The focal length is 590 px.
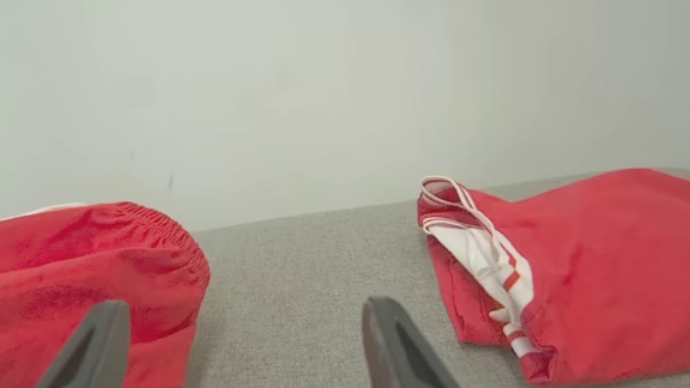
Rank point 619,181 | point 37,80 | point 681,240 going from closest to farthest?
point 681,240 → point 619,181 → point 37,80

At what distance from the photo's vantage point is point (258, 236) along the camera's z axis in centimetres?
44.1

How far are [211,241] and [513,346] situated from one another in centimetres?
25.7

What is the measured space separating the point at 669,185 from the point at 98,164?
1.661 feet

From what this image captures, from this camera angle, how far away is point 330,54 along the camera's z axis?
1.964ft

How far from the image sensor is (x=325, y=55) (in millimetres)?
598

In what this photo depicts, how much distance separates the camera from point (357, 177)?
25.08 inches

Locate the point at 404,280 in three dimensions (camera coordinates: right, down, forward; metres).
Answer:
(0.034, 0.050, 0.344)

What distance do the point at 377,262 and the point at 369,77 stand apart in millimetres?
282

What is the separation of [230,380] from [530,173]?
46.8 centimetres

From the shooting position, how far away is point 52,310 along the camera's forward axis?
0.202 metres

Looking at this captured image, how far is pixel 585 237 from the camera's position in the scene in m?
0.300

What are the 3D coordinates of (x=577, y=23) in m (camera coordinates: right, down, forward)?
(0.215, -0.156, 0.614)

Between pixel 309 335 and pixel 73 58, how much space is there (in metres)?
0.424

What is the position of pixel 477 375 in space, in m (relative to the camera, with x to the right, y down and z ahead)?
(0.060, 0.081, 0.263)

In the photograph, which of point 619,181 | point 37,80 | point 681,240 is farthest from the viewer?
point 37,80

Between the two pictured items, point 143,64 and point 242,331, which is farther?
point 143,64

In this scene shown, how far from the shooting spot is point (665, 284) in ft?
0.889

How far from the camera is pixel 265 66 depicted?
59.4 cm

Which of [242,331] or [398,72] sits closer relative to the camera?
[242,331]

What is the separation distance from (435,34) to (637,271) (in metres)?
0.377

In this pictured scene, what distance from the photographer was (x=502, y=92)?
2.055ft

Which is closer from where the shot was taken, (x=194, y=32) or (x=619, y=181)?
(x=619, y=181)
